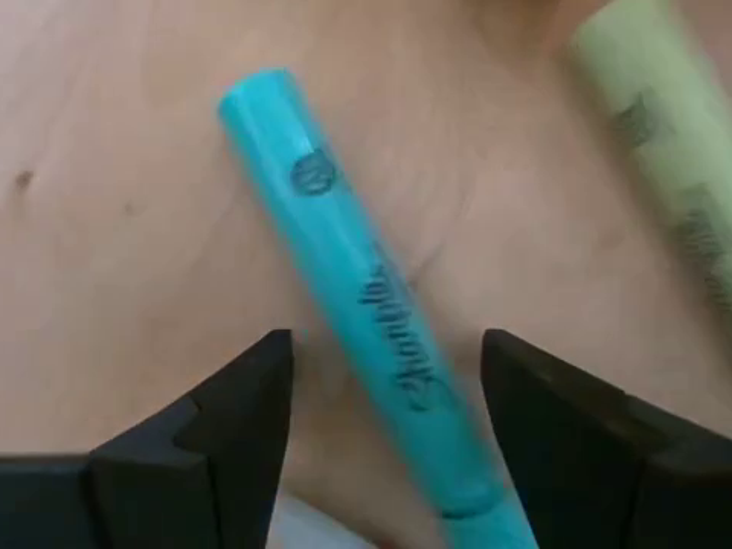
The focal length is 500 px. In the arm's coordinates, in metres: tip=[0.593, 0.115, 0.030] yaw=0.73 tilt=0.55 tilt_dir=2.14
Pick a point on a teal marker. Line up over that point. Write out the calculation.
Teal marker: pixel (371, 311)
Spot straight below the gripper: (379, 358)
Gap right in the image ≈ -0.005 m
Gap up in the image ≈ 0.008 m
Image right, in the arm's axes = (cos(yaw), sin(yaw)) = (cos(0.73), sin(0.73)) = (0.745, 0.667)
Image up, in the arm's axes = (-sin(yaw), cos(yaw)) = (-0.667, 0.745)
Move = gap right · image right + gap up · image up = -0.005 · (0.745, 0.667) + 0.008 · (-0.667, 0.745) = (-0.009, 0.003) m
New position = tip + move = (0.593, 0.115) + (-0.009, 0.003) = (0.584, 0.118) m
Distance to move = √((-0.009)² + 0.003²) = 0.009 m
Lined up already (within 0.02 m)? 0.009 < 0.02, so yes
